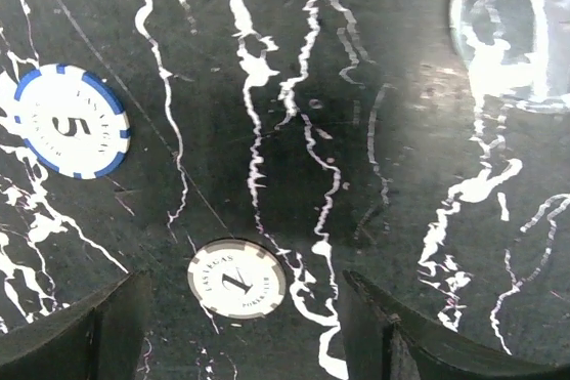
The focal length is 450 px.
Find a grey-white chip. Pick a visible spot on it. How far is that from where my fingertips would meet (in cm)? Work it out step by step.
Where the fingertips would meet: at (241, 280), depth ≈ 14.9 cm
Grey-white chip: at (236, 277), depth ≈ 17.8 cm
Ahead = object depth − fingertip depth = 17.8 − 14.9 = 2.9 cm
Right of the fingertips ≈ -0.3 cm
Down from the fingertips ≈ 0.2 cm
Total distance = √(ahead² + right² + down²) = √(2.9² + (-0.3)² + 0.2²) = 2.9 cm
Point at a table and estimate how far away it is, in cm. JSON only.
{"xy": [363, 131], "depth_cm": 14.0}
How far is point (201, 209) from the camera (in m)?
0.165
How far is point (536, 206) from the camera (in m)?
0.147
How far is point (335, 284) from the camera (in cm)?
17.7
